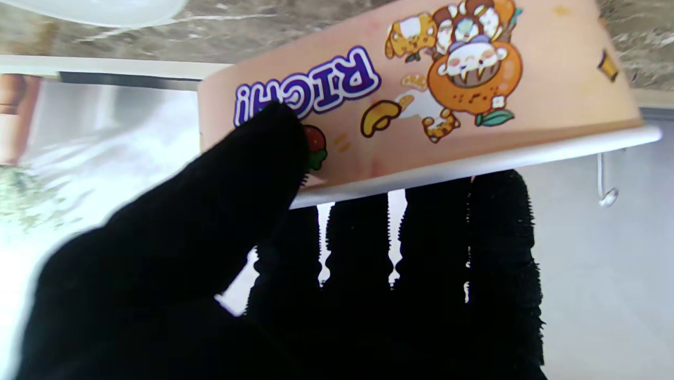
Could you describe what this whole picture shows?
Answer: Black gripper fingers reach in from the bottom of the view around a peach-coloured paper tub with cartoon drawings and purple-and-white lettering. Behind it are a brown marbled surface and a pale, brightly lit area, with a small metal hook on the right.
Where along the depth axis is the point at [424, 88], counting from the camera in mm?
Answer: 92
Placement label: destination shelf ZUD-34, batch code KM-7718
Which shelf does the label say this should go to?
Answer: Shelf ZUD-34
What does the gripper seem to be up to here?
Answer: It seems to be holding or picking up a decorated paper tub.
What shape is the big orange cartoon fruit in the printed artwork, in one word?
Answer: Round
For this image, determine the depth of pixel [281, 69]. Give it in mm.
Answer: 114
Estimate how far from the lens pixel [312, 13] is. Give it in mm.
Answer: 272
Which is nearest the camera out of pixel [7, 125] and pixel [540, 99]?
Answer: pixel [540, 99]
